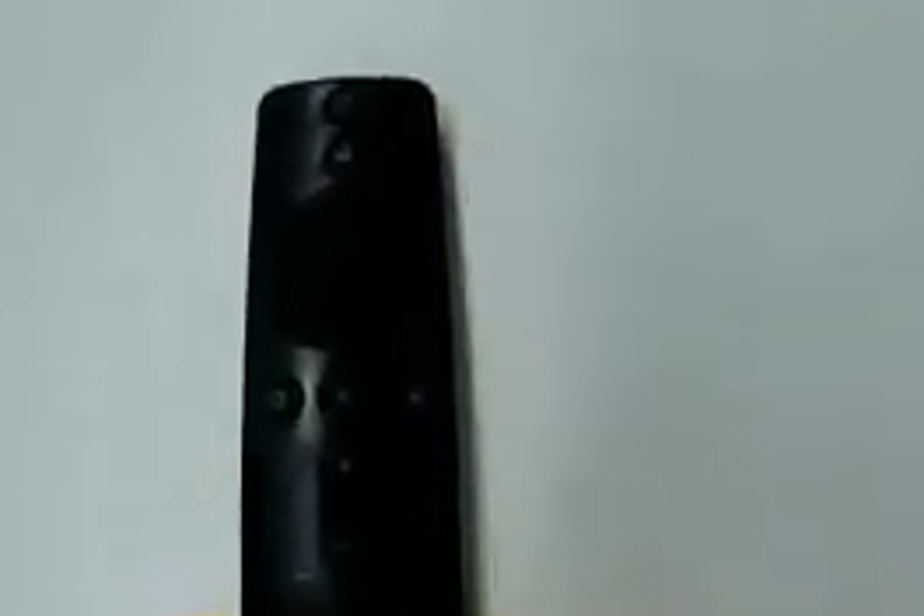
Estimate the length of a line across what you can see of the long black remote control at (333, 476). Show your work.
Actual size: about 3.7 cm
Opposite edges: (243, 476), (460, 476)
Apparent size = 460 - 243 = 217 px
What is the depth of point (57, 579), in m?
0.144
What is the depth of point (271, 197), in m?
0.143
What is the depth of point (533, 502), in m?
0.138
